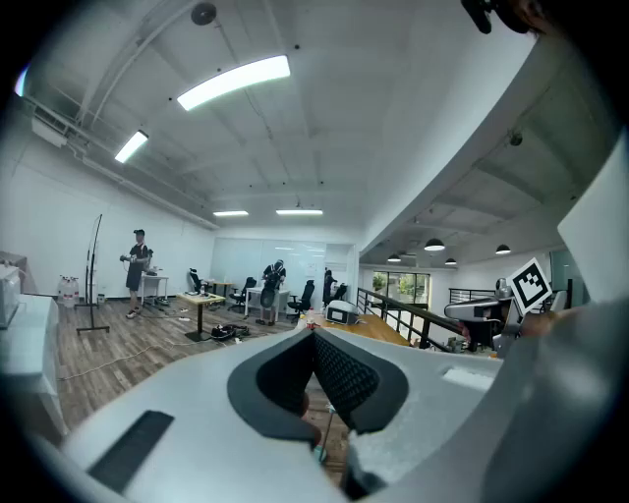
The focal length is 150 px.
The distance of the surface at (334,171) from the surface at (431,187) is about 9 feet.
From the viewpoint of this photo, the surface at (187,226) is 14 feet away.
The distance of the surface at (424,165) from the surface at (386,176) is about 4 feet.
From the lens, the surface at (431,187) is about 4 feet away.
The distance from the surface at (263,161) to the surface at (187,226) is 12 feet.
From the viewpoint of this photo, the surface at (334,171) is 11 feet away.
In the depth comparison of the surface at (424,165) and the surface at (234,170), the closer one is the surface at (424,165).
